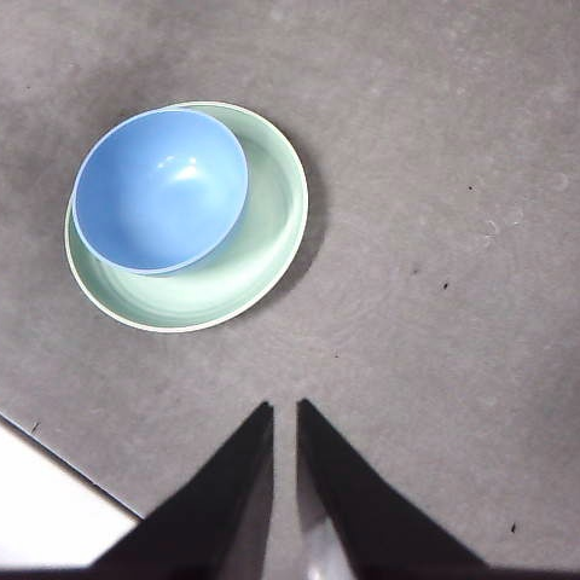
If the robot turned its wrist camera as little as possible so that the blue bowl @ (158, 196) just slipped out of view, would it turn right or left?
A: right
B: left
Answer:
A
Tapping the blue bowl @ (158, 196) on its left edge sends it which way, toward the centre or away from the centre of the image?
A: away from the centre
B: toward the centre
Answer:
B
